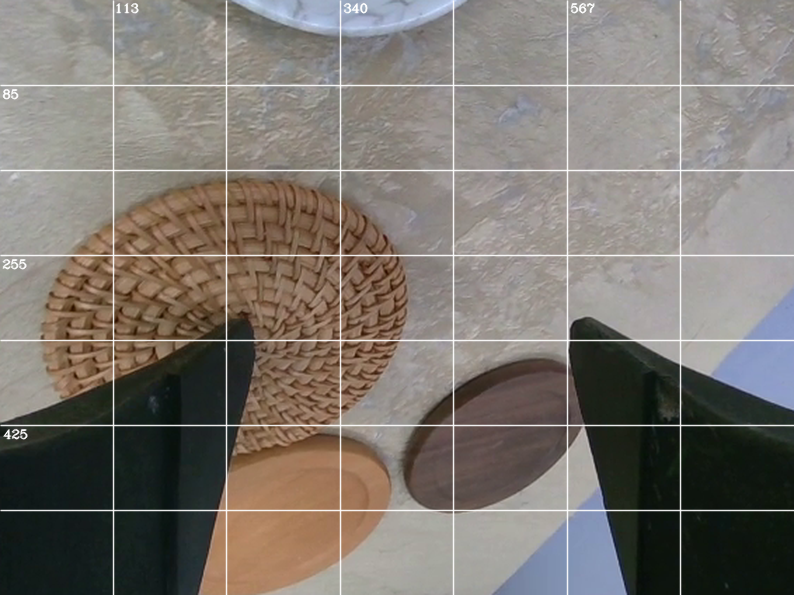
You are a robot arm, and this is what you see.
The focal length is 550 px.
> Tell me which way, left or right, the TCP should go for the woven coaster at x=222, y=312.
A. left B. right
A. left
